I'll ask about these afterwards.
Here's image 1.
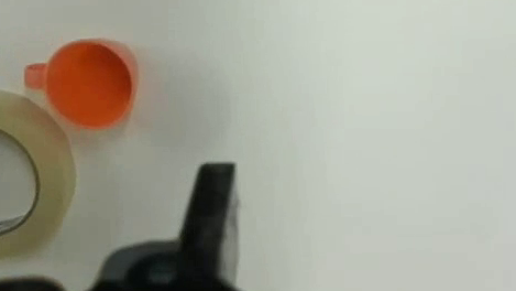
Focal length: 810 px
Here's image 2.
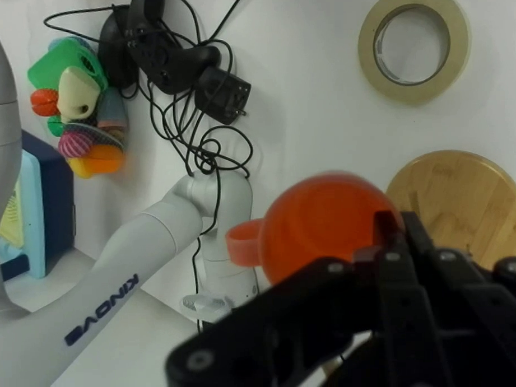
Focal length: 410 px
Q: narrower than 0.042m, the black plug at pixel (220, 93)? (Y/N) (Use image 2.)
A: N
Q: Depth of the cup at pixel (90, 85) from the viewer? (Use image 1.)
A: About 0.536m from the camera.
